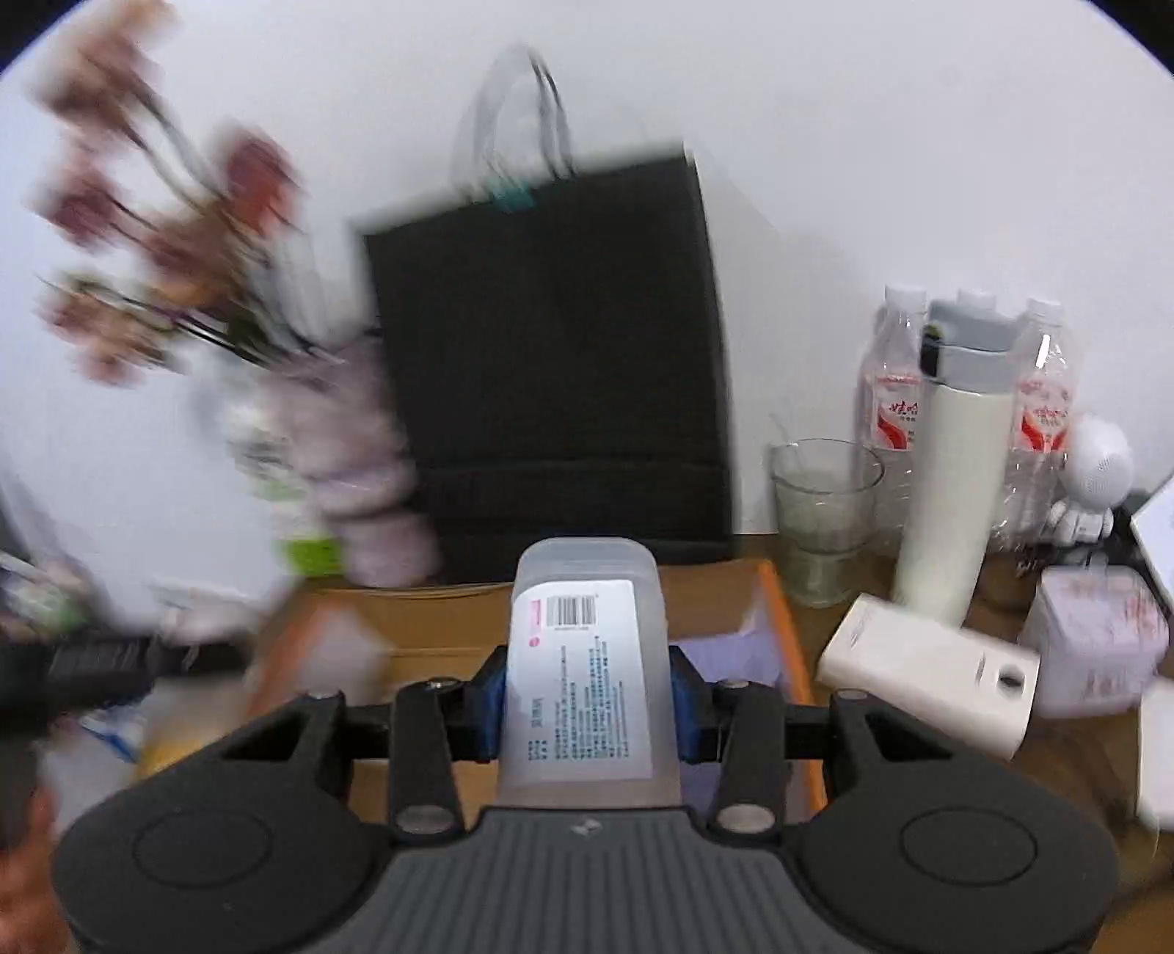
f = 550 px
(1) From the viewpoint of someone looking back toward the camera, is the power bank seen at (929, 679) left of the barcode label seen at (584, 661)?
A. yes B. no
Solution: A
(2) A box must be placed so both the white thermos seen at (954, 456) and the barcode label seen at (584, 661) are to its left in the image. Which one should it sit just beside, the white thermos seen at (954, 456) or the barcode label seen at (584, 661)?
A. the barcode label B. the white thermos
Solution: B
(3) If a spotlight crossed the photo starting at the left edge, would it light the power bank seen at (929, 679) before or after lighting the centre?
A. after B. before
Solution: A
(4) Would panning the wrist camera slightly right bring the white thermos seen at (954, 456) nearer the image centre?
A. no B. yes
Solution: B
